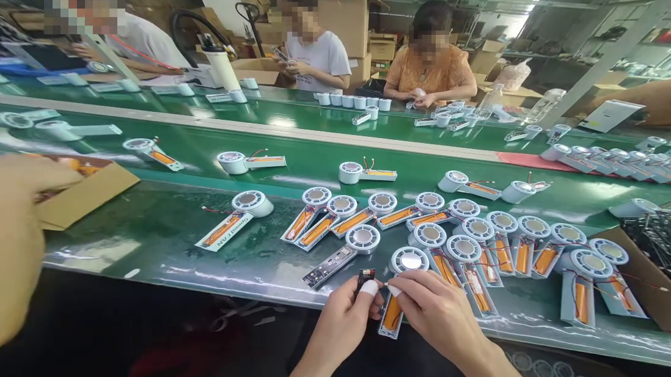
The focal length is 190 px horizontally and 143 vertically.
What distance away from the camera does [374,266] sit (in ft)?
1.23

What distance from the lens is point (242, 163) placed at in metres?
0.57

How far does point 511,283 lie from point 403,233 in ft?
0.73

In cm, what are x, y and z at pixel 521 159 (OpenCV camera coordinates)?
(65.6, -13.7, 57.4)

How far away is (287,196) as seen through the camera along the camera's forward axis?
49.6cm

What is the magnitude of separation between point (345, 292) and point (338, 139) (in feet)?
2.13

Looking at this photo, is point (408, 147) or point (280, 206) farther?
point (408, 147)

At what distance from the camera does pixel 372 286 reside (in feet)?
0.84

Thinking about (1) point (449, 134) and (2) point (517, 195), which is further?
(1) point (449, 134)

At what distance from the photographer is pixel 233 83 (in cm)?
115.2

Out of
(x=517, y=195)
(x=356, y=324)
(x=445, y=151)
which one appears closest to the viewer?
(x=356, y=324)

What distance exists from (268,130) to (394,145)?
1.591 ft

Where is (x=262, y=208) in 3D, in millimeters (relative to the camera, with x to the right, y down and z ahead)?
(-143, 55, 428)

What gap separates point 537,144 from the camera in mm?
731

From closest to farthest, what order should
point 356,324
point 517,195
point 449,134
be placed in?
point 356,324, point 517,195, point 449,134

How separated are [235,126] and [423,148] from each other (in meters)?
0.73

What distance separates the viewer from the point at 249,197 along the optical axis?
41.9 cm

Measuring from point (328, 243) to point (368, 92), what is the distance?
5.300ft

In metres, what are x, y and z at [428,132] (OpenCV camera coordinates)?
(0.418, -0.337, 0.820)

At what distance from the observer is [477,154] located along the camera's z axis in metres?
0.61

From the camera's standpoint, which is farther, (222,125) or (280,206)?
(222,125)

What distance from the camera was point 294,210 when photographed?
0.46m

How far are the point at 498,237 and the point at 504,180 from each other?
37.2 centimetres
